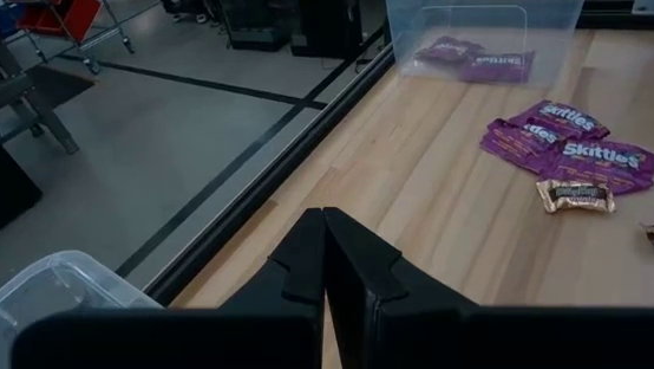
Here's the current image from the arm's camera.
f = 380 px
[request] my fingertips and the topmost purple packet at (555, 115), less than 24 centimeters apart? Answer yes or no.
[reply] No.
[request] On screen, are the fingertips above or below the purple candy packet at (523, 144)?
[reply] Below.
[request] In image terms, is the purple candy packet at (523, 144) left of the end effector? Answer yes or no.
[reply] No.
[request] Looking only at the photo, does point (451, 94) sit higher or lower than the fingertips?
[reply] Higher.
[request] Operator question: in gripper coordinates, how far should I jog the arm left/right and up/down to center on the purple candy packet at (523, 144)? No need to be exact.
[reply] Right 24 centimeters and down 7 centimeters.
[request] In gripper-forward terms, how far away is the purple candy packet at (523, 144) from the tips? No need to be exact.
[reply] Approximately 29 centimeters.
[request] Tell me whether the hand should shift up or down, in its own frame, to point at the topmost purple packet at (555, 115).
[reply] Down.
